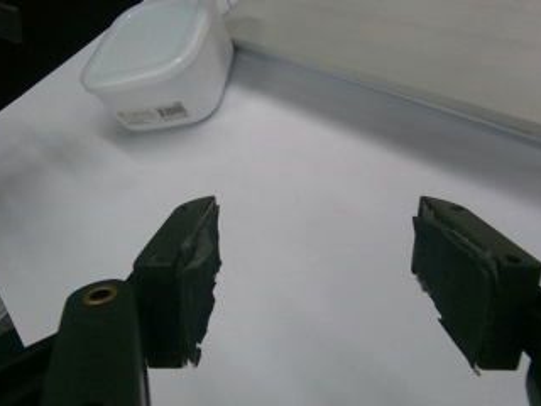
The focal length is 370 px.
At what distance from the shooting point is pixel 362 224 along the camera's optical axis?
0.755ft

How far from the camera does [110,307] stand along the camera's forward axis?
2.60 inches

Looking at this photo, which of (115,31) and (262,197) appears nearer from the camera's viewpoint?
(262,197)

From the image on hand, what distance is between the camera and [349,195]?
24.5 centimetres

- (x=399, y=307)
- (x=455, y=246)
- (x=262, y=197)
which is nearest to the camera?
(x=455, y=246)

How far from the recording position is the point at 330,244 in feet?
0.754

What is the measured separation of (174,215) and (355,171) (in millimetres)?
183

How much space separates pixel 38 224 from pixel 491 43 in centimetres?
39.6

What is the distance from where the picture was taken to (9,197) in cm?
37.0

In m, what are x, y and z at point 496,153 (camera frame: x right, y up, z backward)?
(0.143, 0.032, -0.225)

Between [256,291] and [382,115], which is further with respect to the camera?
[382,115]

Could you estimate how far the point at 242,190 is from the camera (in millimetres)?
277

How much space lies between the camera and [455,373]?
171mm

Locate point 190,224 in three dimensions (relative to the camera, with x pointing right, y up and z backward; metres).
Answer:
(-0.019, -0.005, -0.087)

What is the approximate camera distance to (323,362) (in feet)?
0.636

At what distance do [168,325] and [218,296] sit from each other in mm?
167

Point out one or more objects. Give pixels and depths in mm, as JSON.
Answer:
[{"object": "container", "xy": [158, 65], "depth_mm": 290}]

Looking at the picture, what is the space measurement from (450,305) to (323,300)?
134mm
